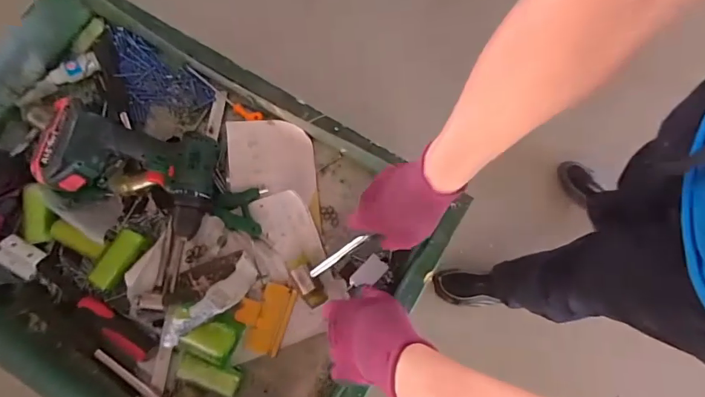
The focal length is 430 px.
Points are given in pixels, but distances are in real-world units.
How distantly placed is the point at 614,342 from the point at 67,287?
129.6 centimetres

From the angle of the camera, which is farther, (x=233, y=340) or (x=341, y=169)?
(x=341, y=169)

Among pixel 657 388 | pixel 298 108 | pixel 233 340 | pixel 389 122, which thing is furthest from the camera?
pixel 389 122

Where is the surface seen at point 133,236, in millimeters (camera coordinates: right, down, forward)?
(-312, 54, 616)

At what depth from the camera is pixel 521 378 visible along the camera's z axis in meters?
1.225

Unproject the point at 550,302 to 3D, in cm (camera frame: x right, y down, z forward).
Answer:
(37.4, 19.6, 81.5)

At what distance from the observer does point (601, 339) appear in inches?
47.45

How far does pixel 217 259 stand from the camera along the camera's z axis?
62.6cm

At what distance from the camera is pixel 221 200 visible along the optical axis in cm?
64.8

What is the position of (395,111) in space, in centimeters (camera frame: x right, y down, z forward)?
(14.1, -28.8, 142.6)

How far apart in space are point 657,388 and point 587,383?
161 millimetres

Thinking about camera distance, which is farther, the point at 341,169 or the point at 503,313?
the point at 503,313

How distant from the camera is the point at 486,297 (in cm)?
121.5

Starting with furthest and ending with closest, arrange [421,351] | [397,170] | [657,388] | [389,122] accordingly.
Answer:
[389,122], [657,388], [397,170], [421,351]

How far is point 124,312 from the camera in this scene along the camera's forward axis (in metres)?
0.625

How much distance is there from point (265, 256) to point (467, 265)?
789 mm

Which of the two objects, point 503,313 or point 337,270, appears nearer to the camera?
point 337,270

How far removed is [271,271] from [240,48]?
881mm

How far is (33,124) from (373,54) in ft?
3.047

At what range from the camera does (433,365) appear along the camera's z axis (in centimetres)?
37.2

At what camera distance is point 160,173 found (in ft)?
2.055

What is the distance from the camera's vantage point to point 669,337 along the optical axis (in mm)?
562

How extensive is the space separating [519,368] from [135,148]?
1.148 meters
